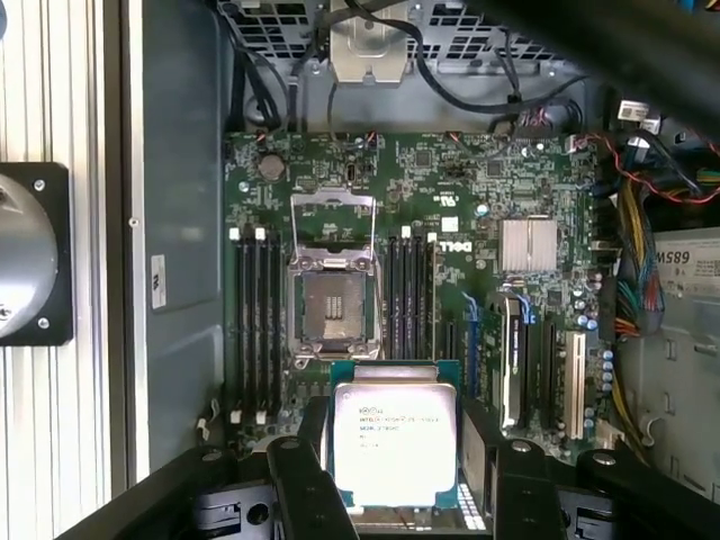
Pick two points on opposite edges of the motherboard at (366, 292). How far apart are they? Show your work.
Physical span ≈ 31.1 cm
Endpoints: (223, 289), (600, 299)
Span in the image = √((600 - 223)² + (299 - 289)²) = 377 px
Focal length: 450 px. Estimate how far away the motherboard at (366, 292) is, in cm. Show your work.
Distance = focal length · physical span / span in the image = 450 · 31.1 / 377 = 37.1 cm
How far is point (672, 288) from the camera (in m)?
0.307
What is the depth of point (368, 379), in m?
0.157
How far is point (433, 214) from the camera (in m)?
0.363
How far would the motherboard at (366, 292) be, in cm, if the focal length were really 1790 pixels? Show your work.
Distance = focal length · physical span / span in the image = 1790 · 31.1 / 377 = 147.7 cm
